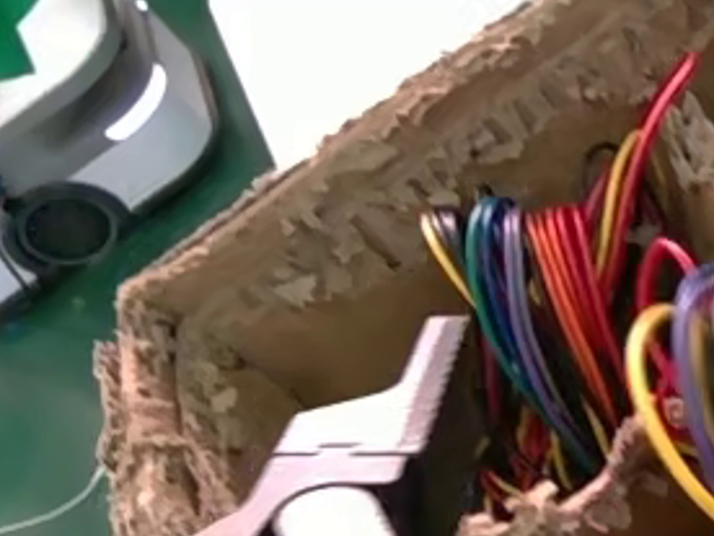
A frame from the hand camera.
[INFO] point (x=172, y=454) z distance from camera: 23.8 cm.
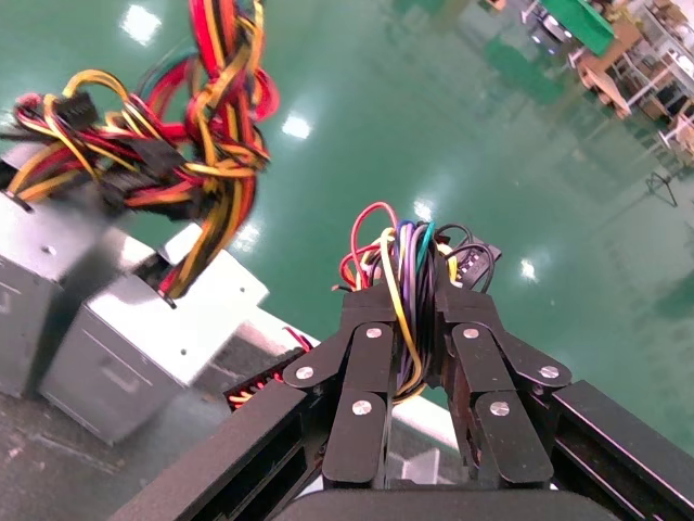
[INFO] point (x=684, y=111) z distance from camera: 498.8 cm.
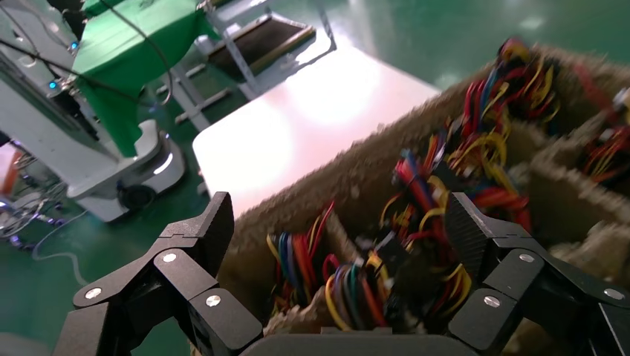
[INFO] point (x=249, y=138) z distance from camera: 88.8 cm.
